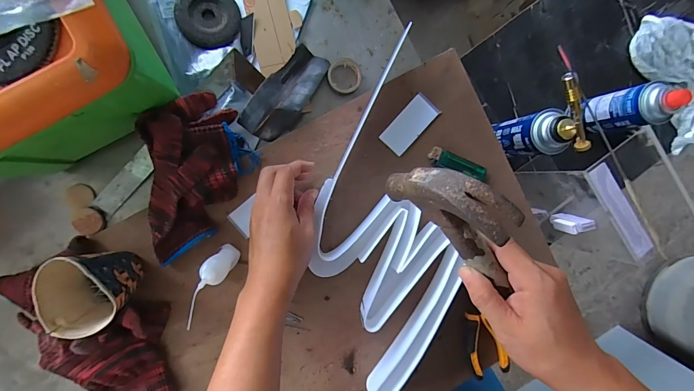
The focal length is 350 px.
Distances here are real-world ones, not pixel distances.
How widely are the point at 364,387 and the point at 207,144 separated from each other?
37.7 centimetres

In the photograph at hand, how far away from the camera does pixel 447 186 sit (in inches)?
10.52

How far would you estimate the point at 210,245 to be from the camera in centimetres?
44.6

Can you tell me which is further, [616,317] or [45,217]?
[616,317]

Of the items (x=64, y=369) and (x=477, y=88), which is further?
(x=477, y=88)

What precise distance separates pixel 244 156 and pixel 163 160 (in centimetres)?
9.2

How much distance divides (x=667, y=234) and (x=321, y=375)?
168.1 cm

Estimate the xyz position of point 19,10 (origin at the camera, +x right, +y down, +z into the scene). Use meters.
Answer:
(-0.218, -0.123, 0.231)

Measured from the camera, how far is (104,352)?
407 millimetres

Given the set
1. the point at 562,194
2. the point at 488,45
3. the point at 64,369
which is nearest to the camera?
the point at 64,369

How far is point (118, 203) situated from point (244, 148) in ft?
0.572

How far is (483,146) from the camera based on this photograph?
0.468 meters

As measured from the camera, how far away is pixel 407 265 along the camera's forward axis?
17.21 inches

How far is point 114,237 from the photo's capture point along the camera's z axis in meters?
0.437

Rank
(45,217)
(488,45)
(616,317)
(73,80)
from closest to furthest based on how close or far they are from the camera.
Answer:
(73,80) → (45,217) → (488,45) → (616,317)

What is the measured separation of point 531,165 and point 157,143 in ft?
2.127

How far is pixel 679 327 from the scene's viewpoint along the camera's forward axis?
1.209 metres

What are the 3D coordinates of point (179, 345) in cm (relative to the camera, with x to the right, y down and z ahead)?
(-21.5, 19.3, 44.5)

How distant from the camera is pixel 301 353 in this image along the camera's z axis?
1.525ft

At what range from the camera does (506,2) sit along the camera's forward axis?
1.258 m

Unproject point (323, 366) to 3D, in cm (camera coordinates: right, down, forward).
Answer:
(-3.2, 23.2, 47.0)

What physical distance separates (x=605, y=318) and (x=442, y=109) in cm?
137.8

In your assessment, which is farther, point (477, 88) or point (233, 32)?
point (477, 88)
